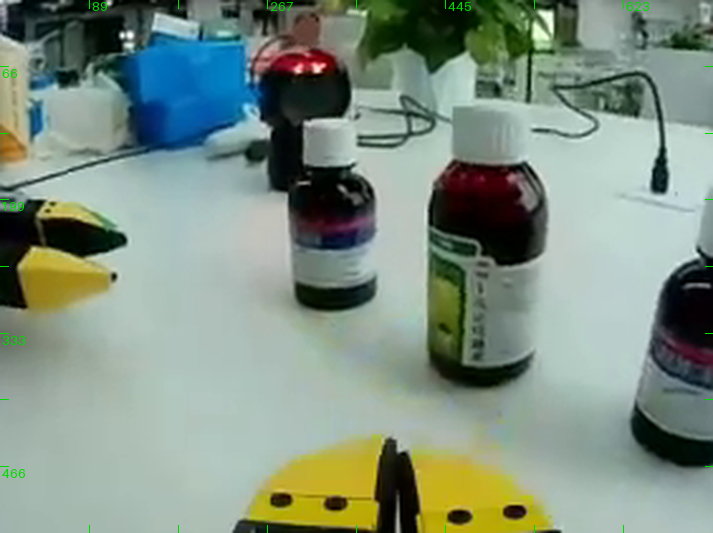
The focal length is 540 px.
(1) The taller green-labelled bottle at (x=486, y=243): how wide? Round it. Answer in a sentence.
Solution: The width across the taller green-labelled bottle at (x=486, y=243) works out to 4 centimetres.
